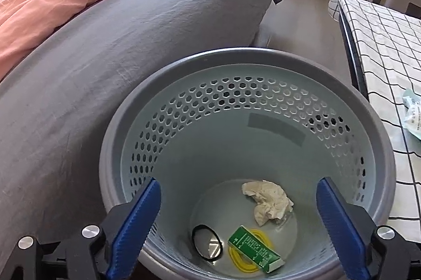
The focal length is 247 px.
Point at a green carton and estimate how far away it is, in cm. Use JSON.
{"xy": [255, 249], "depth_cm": 31.9}
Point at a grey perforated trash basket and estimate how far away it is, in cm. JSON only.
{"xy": [173, 91], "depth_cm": 27.7}
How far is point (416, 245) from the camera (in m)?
0.06
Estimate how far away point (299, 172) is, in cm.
37.0
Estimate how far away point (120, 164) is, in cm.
19.9
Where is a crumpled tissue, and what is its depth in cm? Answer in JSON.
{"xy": [269, 201], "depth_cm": 40.2}
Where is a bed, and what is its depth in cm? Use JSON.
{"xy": [117, 19], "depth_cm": 31.5}
